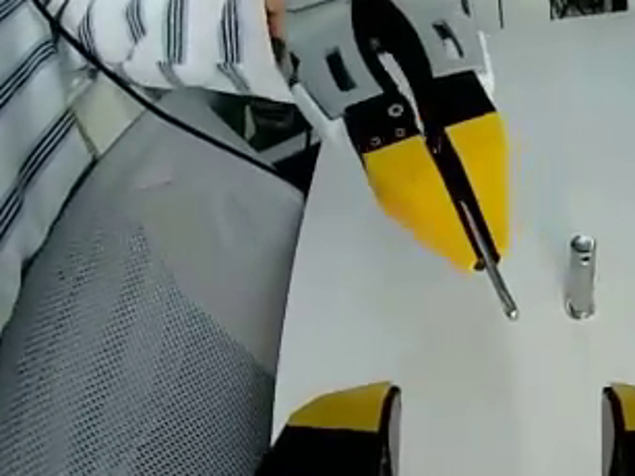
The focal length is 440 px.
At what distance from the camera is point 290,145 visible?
90.5cm

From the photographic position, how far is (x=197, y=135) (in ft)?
1.229

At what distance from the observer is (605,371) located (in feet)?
0.642

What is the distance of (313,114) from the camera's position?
159 mm

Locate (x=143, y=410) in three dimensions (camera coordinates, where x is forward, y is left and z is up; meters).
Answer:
(0.267, 0.127, -0.114)

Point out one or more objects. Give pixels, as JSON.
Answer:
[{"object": "grey mesh chair", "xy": [121, 392]}]

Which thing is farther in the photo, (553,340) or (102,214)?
(102,214)

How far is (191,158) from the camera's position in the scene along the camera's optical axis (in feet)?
1.212

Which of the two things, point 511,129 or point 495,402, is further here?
point 511,129

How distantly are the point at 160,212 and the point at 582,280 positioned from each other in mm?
303

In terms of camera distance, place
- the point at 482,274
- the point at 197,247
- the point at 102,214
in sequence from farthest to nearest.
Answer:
the point at 197,247 > the point at 102,214 > the point at 482,274

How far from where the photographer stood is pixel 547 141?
333 mm

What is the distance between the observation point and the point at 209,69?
27.9 cm

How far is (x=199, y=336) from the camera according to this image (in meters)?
0.318

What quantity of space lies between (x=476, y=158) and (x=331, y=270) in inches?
8.59

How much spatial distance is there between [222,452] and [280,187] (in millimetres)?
238

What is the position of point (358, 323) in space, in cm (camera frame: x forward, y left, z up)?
(29.5, -2.6, -5.8)

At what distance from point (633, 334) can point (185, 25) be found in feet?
1.135
